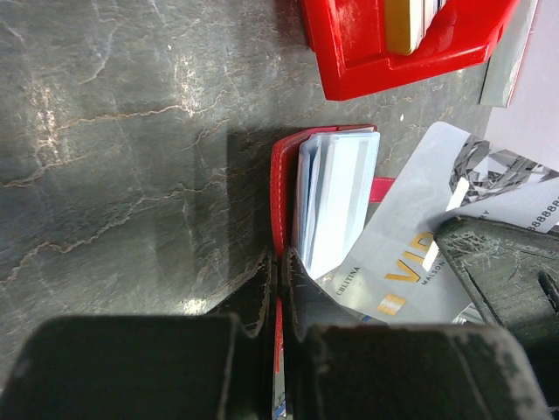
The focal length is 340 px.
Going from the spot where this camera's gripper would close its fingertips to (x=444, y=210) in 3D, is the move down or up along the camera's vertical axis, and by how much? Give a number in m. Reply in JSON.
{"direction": "up", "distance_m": 0.020}

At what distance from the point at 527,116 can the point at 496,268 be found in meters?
0.670

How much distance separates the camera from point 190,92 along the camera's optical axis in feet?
0.415

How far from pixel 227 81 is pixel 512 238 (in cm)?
11.8

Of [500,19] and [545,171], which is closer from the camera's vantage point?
[545,171]

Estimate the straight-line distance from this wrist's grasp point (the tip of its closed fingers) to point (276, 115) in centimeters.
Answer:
6.9

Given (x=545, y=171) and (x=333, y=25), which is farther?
(x=333, y=25)

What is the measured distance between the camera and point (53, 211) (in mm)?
101

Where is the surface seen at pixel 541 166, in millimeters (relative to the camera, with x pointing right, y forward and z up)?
(78, 103, 14)

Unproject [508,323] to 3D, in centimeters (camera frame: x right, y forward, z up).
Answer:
(8.3, 12.6, -4.2)

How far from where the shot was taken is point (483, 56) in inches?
5.53

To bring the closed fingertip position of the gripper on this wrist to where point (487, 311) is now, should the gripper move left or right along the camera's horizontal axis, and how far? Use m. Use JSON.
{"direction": "right", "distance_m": 0.077}

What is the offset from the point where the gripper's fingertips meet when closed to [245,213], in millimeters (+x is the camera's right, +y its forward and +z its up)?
(-17, 21, 19)

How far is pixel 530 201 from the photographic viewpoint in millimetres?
108

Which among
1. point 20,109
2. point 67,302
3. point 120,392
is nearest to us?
point 120,392

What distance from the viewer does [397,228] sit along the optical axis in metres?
0.132

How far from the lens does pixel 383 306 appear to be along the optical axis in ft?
0.510

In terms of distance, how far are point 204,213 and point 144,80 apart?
0.059 meters

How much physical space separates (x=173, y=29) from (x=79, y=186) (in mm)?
60

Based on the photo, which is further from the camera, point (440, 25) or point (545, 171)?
point (440, 25)

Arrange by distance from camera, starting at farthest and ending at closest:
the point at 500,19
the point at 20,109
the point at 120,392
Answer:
the point at 500,19 → the point at 20,109 → the point at 120,392

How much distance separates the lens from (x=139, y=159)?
0.118m

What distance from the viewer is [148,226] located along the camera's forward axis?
0.422 ft

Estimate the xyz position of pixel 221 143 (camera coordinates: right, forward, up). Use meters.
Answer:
(-0.027, 0.145, 0.029)

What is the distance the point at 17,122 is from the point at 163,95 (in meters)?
0.044

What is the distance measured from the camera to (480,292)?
12.2cm

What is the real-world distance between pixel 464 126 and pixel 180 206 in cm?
49.1
